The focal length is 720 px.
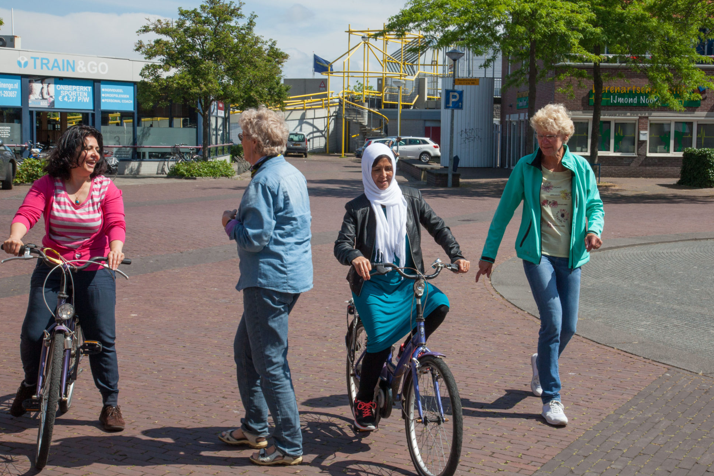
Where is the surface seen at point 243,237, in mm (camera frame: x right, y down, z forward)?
(-518, -1, 3281)

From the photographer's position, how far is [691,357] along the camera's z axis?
5394 millimetres

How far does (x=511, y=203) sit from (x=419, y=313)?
1265 mm

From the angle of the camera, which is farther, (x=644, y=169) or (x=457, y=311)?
(x=644, y=169)

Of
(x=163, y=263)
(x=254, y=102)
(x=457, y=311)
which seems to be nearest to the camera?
(x=457, y=311)

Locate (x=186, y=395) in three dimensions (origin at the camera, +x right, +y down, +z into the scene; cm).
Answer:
(-106, 98, 447)

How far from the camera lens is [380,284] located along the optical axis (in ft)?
11.8

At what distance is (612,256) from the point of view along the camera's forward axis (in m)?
10.4

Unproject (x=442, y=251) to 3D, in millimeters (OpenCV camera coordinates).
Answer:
(1264, 193, 10650)

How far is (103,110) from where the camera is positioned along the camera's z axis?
2856 cm

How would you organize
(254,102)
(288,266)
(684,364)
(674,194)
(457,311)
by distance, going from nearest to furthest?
1. (288,266)
2. (684,364)
3. (457,311)
4. (674,194)
5. (254,102)

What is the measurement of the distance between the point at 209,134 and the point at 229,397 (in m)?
28.7

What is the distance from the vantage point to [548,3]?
66.8ft

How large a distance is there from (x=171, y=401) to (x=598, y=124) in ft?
76.8

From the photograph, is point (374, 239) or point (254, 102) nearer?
point (374, 239)

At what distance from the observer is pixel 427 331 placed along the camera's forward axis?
362cm

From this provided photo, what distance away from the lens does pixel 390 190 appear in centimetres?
358

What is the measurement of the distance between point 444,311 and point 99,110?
1088 inches

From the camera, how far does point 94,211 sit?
152 inches

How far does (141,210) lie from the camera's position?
15775mm

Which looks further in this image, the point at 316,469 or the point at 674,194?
the point at 674,194

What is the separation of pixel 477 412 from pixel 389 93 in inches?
1950

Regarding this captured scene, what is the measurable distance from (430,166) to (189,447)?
32.7 metres
